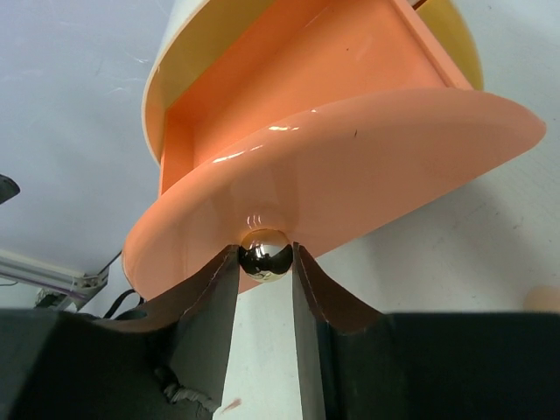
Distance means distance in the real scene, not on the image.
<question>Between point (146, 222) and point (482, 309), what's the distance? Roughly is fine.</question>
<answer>25 centimetres</answer>
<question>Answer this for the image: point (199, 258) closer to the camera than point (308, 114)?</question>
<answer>No</answer>
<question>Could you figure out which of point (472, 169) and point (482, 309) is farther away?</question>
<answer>Point (482, 309)</answer>
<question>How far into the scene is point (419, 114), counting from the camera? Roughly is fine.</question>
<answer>10 centimetres</answer>
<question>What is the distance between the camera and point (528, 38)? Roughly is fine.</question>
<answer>32 centimetres</answer>
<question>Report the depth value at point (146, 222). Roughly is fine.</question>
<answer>13 centimetres</answer>
